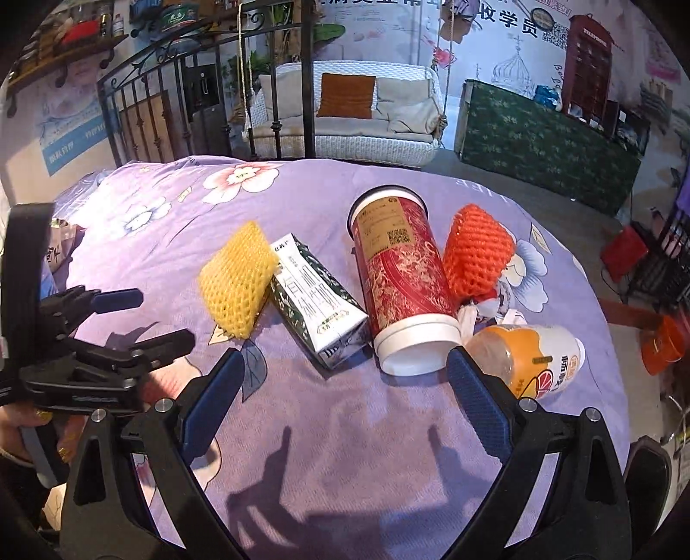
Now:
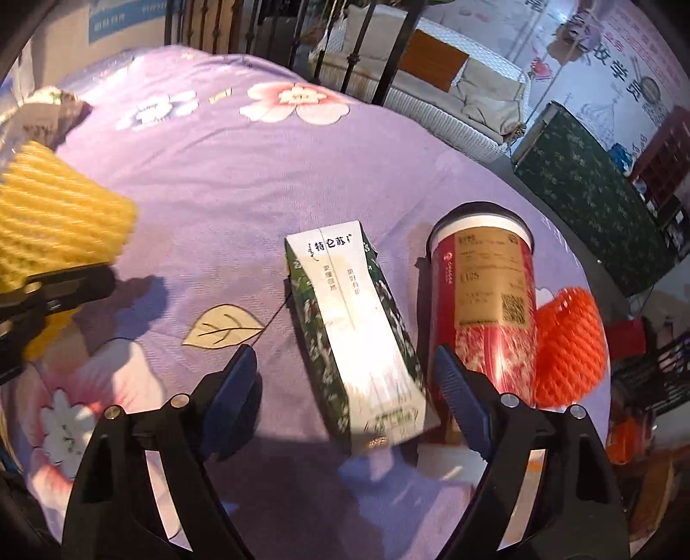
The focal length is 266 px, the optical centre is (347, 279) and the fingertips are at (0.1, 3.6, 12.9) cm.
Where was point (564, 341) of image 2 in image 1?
[462, 243]
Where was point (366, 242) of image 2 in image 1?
[297, 241]
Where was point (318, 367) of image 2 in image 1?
[286, 312]
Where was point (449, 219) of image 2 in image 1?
[353, 210]
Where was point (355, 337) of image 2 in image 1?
[299, 285]
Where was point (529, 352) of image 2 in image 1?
[420, 255]
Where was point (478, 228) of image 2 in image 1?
[368, 205]
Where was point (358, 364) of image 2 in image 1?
[305, 298]
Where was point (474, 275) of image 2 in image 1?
[368, 231]
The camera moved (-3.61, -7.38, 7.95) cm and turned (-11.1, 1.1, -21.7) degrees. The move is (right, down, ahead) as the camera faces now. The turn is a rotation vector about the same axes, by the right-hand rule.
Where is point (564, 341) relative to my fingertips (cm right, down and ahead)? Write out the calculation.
Same point in image 1: (462, 243)
Lens distortion: too large to triangulate
Depth ≈ 12.9 cm
Right of the camera ≈ 14.5 cm
Down from the camera ≈ 4.2 cm
From the fingertips = (right, down, depth) - fingertips = (14.5, 4.2, 12.9) - (0.1, 3.6, 12.9) = (14.4, 0.6, 0.0) cm
If I closed now, would that point be between the fingertips? no
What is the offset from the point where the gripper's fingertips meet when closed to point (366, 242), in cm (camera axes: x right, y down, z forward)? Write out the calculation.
Same point in image 1: (297, 241)
Lens distortion: small
With the camera's turn undone = (297, 241) rotated by (11.1, -1.1, 21.7) degrees = (318, 169)
Shift in y = 169 - 242 = -73 px
Pixels from centre = 169 - 279 = -110 px
Depth = (focal length * move down - pixels from centre * move ahead) / shift = (266 * (-7.38) - (-110) * 7.95) / (-73) = (-1963.08 - (-874.5)) / (-73) = -1088.58 / (-73) = 14.9 cm
Right of the camera = (x - centre x) * depth / focal length = (366 - 347) * 14.9 / 266 = 1.1 cm
Down from the camera = (y - centre y) * depth / focal length = (242 - 279) * 14.9 / 266 = -2.1 cm
From the fingertips = (right, down, depth) - fingertips = (1.1, -2.1, 14.9) - (0.1, 3.6, 12.9) = (1.0, -5.7, 2.0) cm
If I closed now, would that point be between the fingertips? no
